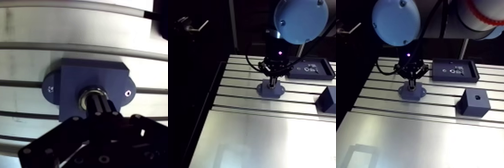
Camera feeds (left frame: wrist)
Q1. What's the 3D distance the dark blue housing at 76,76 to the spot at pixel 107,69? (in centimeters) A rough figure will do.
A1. 3 centimeters

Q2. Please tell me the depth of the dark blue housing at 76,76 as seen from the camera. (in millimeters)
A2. 181 millimeters

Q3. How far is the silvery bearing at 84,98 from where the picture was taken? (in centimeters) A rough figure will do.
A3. 18 centimeters

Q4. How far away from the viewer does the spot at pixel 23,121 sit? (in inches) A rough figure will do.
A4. 9 inches

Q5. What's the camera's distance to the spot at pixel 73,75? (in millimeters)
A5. 180 millimeters

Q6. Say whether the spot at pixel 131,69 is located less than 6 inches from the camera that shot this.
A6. no

